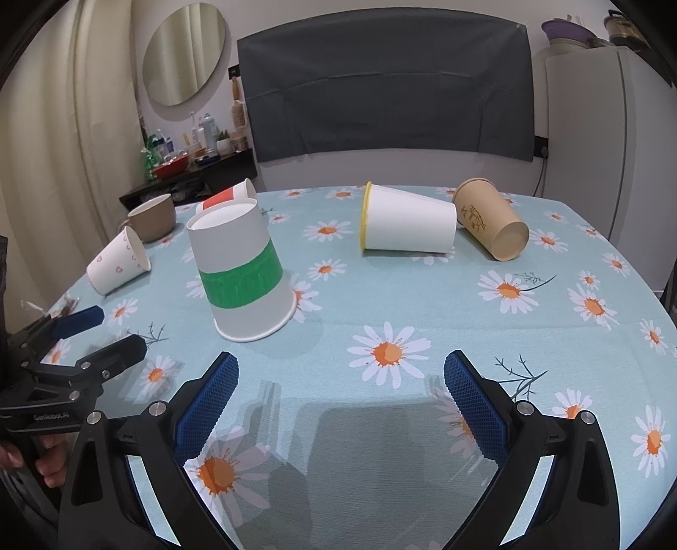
Question: Can you see whether pixel (437,281) or pixel (533,241) is farther from the camera?
Answer: Pixel (533,241)

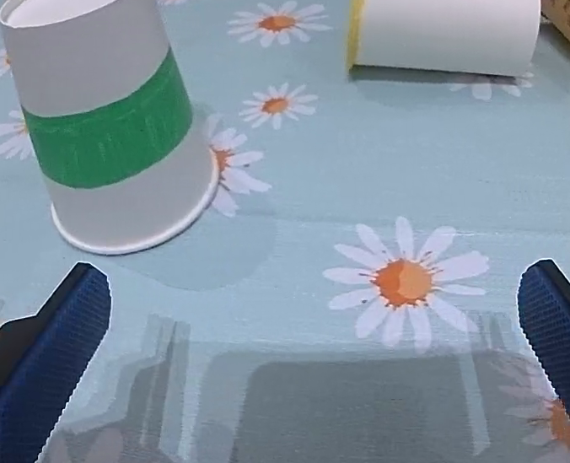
Question: Can you see whether pixel (564,134) or pixel (315,67) is farther from the camera?
Answer: Pixel (315,67)

